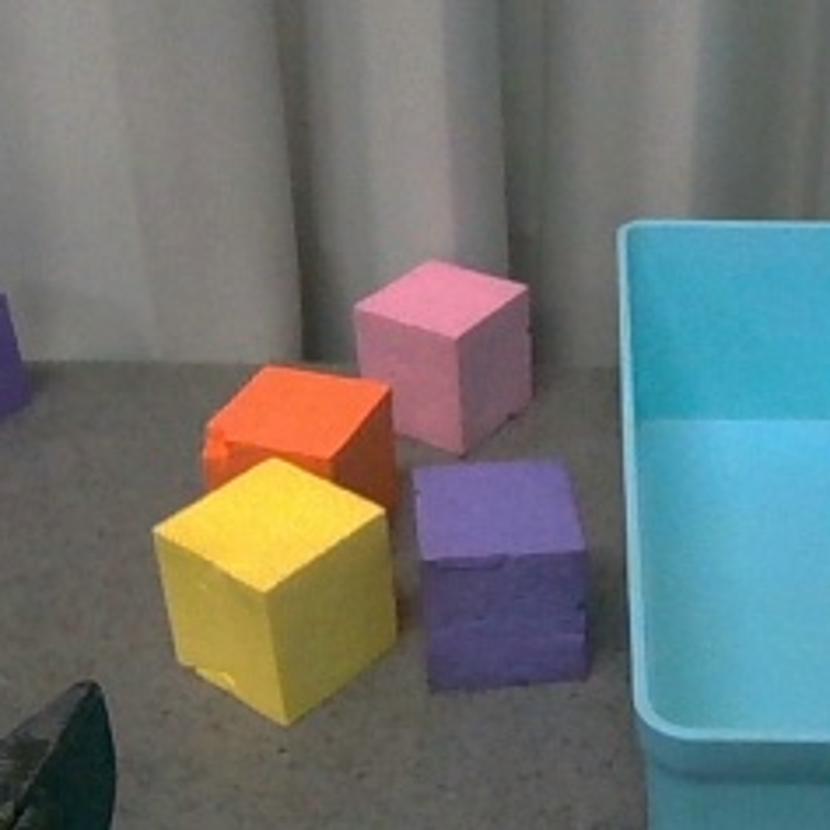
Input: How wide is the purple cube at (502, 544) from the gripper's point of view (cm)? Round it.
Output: 6
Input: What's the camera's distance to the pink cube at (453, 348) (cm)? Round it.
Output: 63
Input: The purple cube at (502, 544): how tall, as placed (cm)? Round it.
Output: 6
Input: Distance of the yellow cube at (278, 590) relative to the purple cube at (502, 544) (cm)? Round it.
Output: 8
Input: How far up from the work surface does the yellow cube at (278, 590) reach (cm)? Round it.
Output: 7
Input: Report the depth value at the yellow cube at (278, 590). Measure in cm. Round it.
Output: 47
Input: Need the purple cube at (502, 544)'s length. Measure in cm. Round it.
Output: 8
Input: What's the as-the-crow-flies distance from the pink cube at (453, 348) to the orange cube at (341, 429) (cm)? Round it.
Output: 9
